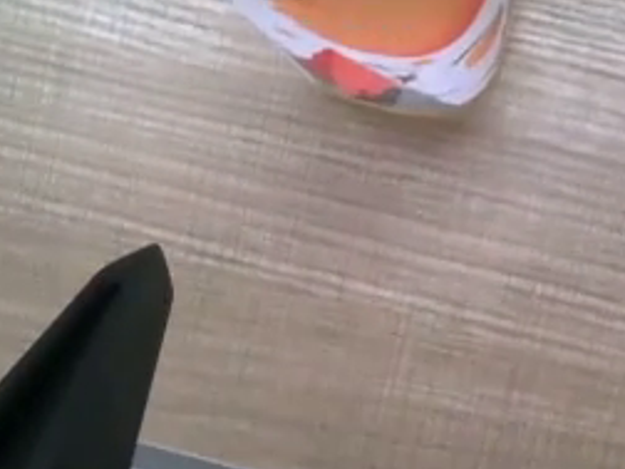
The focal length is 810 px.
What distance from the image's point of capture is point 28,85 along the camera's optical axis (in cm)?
28.1

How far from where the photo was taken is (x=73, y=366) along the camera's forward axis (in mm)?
98

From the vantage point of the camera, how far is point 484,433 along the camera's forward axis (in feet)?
0.796

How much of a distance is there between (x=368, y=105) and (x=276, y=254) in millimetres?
55

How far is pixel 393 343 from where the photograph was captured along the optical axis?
0.251 meters

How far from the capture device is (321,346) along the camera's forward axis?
25.5 cm

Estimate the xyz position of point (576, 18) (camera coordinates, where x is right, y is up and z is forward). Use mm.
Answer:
(81, 66, 247)

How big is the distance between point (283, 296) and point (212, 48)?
8.2 centimetres

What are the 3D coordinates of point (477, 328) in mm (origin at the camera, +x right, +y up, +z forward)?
(51, -29, 246)

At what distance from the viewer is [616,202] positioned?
240 millimetres

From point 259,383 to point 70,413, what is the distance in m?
0.167

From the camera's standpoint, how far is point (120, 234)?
271mm

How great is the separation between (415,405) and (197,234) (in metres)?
0.088

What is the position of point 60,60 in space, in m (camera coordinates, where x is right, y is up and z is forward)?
(-0.079, 0.055, 0.279)

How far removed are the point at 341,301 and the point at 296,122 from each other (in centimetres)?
5.8

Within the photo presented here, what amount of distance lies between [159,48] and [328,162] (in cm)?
6.6

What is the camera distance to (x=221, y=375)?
0.855 feet

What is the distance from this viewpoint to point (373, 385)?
0.823 feet
